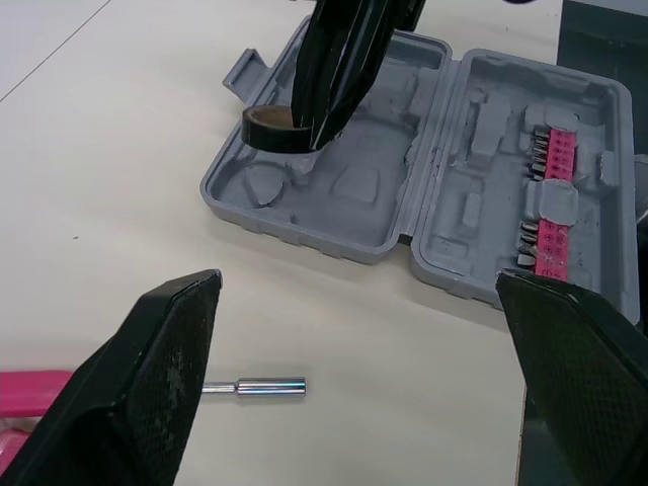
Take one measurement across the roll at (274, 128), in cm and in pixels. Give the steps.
True span ≈ 3.2 cm
Edges: (242, 127), (311, 130)
Span in the image = √((311 − 242)² + (130 − 127)²) = 69 px
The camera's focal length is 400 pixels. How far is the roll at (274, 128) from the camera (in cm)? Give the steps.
Distance from the camera = focal length × true span / span in the image = 400 × 3.2 / 69 = 18.6 cm
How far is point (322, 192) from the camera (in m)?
0.247
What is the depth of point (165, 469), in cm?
6.8
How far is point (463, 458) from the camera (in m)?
0.187
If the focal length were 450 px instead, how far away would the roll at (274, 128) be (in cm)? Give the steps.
Distance from the camera = focal length × true span / span in the image = 450 × 3.2 / 69 = 20.9 cm
